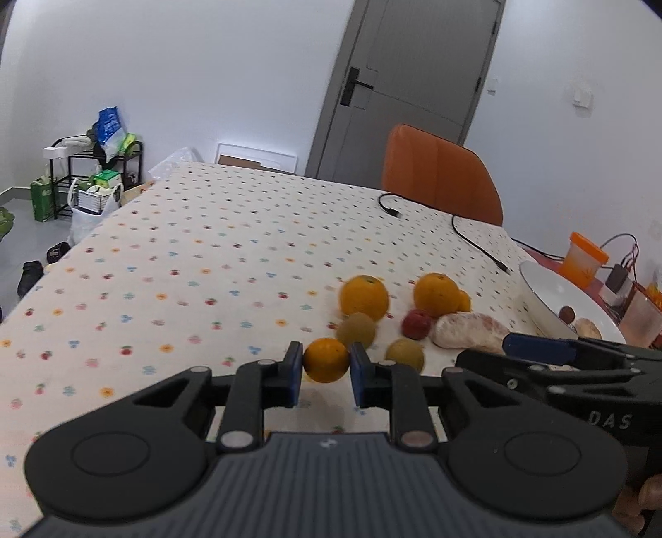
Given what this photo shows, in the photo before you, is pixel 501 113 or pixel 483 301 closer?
pixel 483 301

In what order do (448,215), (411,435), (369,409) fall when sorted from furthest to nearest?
(448,215)
(369,409)
(411,435)

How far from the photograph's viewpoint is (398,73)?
1449 mm

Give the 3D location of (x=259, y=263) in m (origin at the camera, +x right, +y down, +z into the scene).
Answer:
(-0.063, -0.012, 0.274)

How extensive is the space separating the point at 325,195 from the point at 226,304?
1.064ft

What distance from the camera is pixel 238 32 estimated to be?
4.047 feet

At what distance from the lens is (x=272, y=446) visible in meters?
0.06

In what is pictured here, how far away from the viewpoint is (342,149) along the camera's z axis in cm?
167.3

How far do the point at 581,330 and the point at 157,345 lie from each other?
1.565 ft

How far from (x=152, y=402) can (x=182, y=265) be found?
0.609 feet

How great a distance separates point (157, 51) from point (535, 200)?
2127 mm

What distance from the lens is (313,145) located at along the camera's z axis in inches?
64.80

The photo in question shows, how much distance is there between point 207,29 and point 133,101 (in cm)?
61.0

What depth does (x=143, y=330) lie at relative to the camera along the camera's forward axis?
170 mm

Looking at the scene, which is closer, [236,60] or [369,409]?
[369,409]

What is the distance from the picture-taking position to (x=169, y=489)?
0.04 meters

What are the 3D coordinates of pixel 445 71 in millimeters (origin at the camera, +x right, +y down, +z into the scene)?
(693, -1225, 1446)

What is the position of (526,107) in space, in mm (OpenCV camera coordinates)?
(994, -854, 1141)

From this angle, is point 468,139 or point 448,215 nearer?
point 448,215

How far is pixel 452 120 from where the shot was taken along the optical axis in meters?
1.62

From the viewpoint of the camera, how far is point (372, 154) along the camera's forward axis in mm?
1705

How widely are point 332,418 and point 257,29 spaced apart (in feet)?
6.01

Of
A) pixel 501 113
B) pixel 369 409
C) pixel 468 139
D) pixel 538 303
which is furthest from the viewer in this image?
pixel 468 139
